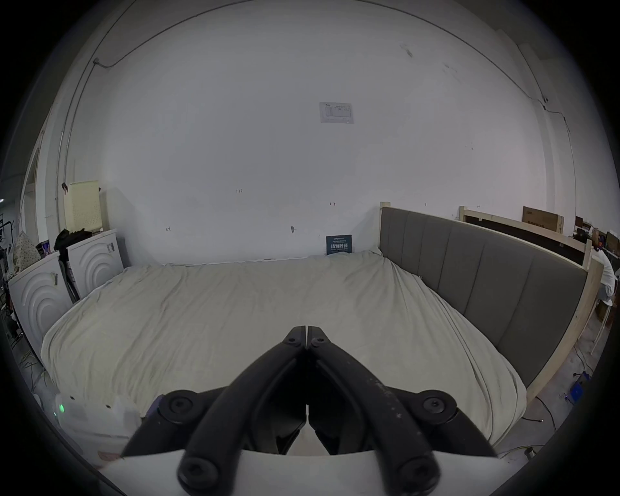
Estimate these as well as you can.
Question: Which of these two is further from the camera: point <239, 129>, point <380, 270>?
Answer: point <239, 129>

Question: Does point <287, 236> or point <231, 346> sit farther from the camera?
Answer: point <287, 236>

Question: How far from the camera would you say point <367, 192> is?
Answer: approx. 46.5 inches

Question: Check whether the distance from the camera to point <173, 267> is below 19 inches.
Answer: nope

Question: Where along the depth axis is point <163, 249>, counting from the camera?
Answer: approx. 46.5 inches

